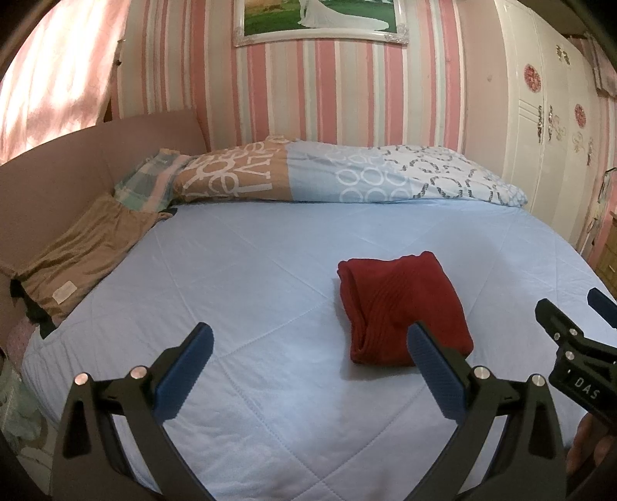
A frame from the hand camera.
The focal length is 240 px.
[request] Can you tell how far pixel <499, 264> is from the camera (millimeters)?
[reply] about 531 mm
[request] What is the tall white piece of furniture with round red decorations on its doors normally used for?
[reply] Storing clothes
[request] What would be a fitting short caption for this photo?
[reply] Robot gripper facing a folded red garment
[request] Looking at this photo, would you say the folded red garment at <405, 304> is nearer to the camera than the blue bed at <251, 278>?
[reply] yes
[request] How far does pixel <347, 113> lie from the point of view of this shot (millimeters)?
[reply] about 1575 mm
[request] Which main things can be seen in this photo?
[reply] A bed with a folded red cloth on it, bedding along the far side, a brown cloth, a white wardrobe, a curtain, a framed picture and black gripper parts.
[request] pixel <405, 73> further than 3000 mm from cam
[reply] no
